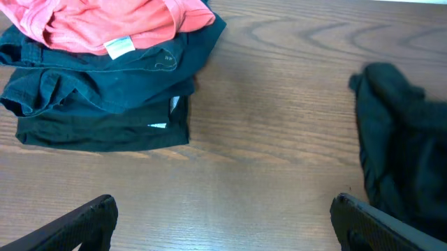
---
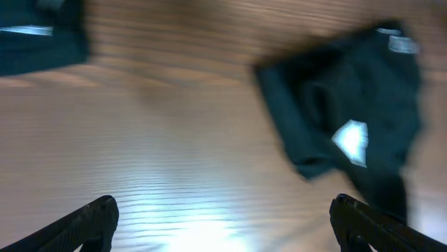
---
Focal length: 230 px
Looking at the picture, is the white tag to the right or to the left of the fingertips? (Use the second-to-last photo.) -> Left
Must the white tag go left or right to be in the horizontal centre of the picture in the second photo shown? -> Left
